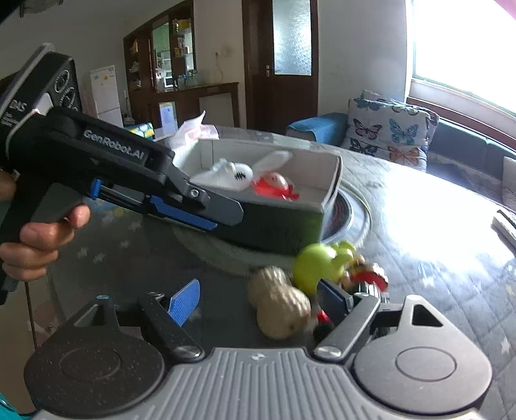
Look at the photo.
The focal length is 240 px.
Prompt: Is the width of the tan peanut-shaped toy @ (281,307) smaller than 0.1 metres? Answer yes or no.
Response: Yes

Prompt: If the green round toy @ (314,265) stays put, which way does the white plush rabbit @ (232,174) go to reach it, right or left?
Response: Right

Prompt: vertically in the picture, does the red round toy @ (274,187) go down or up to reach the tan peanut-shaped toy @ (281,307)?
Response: Down

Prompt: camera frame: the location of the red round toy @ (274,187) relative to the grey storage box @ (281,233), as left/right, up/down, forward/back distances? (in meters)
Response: 0.002 metres left; 0.060 metres up; 0.068 metres forward

